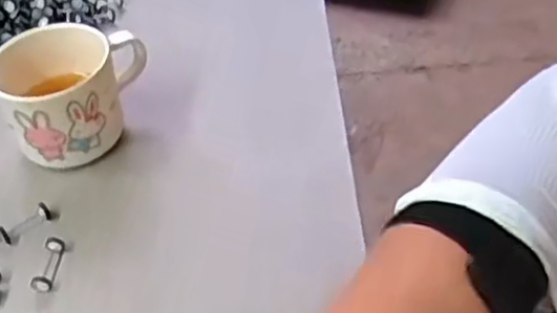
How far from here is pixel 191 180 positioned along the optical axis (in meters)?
0.472

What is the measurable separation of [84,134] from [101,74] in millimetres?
38

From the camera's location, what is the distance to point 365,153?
1.511 m

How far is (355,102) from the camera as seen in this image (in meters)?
1.526

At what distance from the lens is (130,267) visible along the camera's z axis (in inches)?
16.46

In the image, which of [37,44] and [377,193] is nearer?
[37,44]

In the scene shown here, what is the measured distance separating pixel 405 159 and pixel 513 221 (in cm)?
106.1

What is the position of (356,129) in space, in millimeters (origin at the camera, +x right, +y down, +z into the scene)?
(149, -54, 1480)

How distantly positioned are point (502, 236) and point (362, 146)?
1.197m

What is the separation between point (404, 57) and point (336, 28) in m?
0.170

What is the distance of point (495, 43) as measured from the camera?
5.239ft

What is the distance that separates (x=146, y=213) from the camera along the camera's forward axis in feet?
1.472

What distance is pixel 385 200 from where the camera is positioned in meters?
1.269

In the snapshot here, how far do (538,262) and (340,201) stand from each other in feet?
0.465

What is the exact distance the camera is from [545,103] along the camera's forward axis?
36.1 centimetres

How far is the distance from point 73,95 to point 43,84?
0.071 meters

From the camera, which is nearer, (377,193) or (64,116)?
(64,116)

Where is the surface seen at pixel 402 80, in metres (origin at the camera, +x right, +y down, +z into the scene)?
(0.257, -0.161, 1.595)

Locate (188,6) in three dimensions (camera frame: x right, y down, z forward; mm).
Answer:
(-86, -143, 712)

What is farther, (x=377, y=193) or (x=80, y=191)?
(x=377, y=193)

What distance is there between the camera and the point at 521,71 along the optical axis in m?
1.580
